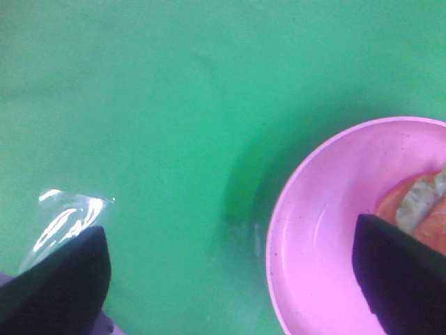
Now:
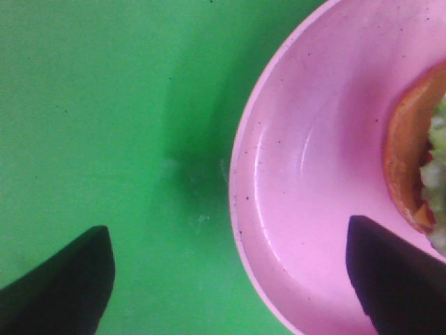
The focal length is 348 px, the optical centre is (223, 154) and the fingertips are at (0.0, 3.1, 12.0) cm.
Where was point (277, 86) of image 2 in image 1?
[302, 180]
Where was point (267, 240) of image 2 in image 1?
[286, 287]
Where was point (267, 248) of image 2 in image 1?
[285, 293]
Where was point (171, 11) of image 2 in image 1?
[239, 127]
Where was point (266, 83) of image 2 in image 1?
[296, 177]
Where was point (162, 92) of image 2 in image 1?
[226, 175]
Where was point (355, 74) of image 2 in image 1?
[353, 177]
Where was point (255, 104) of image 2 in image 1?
[288, 189]
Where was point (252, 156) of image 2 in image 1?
[282, 225]
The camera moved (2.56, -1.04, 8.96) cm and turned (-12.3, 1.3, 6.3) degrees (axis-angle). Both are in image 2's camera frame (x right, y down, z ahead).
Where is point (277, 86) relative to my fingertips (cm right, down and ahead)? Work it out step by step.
Match in image 1: (302, 180)
Lens distortion: small
Without the rotation = (302, 180) rotated by (12.3, -1.3, -6.3) degrees = (293, 97)
Disparity in x = 293 - 277 = 16 px
Pixels from centre = 293 - 223 = 70 px
Depth = (focal length * move right - pixels from centre * move ahead) / disparity = (348 * 2.56 - 70 * 8.96) / 16 = (890.88 - 627.2) / 16 = 263.68 / 16 = 16.5 cm
Right of the camera = (x - centre x) * depth / focal length = (277 - 223) * 16.5 / 348 = 2.6 cm
Down from the camera = (y - centre y) * depth / focal length = (86 - 154) * 16.5 / 348 = -3.2 cm
From the fingertips = (right, down, depth) - fingertips = (2.6, -3.2, 16.5) - (0.0, 3.1, 12.0) = (2.6, -6.3, 4.5) cm
Would the fingertips close on that exact spot? no
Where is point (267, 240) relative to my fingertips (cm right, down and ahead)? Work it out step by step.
Match in image 1: (286, 287)
Lens distortion: small
Without the rotation = (286, 287) rotated by (12.3, -1.3, -6.3) degrees = (284, 200)
Disparity in y = 200 - 240 = -40 px
Pixels from centre = 200 - 154 = 46 px
Depth = (focal length * move down - pixels from centre * move ahead) / disparity = (348 * (-1.04) - 46 * 8.96) / (-40) = (-361.92 - 412.16) / (-40) = -774.08 / (-40) = 19.4 cm
Right of the camera = (x - centre x) * depth / focal length = (267 - 223) * 19.4 / 348 = 2.5 cm
Down from the camera = (y - centre y) * depth / focal length = (240 - 154) * 19.4 / 348 = 4.8 cm
From the fingertips = (right, down, depth) - fingertips = (2.5, 4.8, 19.4) - (0.0, 3.1, 12.0) = (2.5, 1.7, 7.4) cm
Would the fingertips close on that exact spot? no
